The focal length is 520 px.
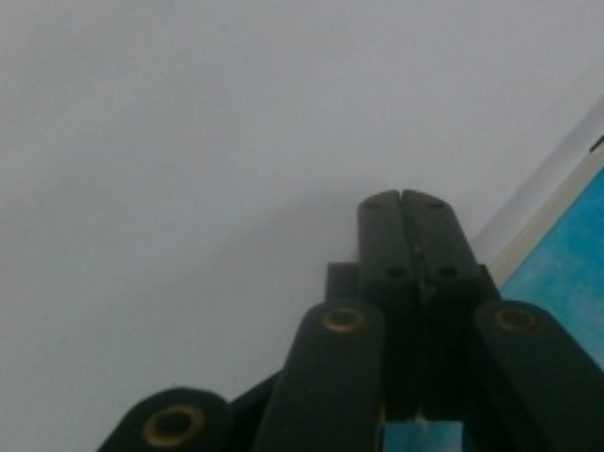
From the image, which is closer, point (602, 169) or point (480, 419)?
point (480, 419)

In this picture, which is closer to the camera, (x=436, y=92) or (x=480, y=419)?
(x=480, y=419)

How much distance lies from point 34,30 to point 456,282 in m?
0.117

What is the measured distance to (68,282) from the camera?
111mm

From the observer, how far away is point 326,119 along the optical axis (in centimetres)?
12.2

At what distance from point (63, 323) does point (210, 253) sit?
0.102 ft

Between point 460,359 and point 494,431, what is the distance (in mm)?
11

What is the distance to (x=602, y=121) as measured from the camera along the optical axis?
0.400 feet

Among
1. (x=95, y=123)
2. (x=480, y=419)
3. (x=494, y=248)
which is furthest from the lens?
(x=95, y=123)

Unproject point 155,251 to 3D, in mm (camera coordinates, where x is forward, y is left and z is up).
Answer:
(113, 30, -5)

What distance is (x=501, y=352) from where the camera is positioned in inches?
2.36

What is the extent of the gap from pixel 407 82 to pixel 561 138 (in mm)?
40

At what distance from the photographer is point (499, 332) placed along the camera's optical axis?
0.207 feet

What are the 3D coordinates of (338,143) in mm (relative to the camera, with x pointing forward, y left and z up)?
(120, -9, 19)

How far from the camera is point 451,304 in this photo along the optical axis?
7.3 centimetres

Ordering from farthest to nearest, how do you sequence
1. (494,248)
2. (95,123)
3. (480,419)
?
1. (95,123)
2. (494,248)
3. (480,419)

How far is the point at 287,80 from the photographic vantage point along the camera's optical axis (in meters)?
0.125

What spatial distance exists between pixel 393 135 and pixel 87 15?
3.18 inches

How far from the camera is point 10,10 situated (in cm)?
13.2

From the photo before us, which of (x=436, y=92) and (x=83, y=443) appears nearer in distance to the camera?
(x=83, y=443)

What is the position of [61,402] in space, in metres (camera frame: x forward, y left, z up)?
(0.104, 0.045, -0.033)

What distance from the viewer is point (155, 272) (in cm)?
11.1
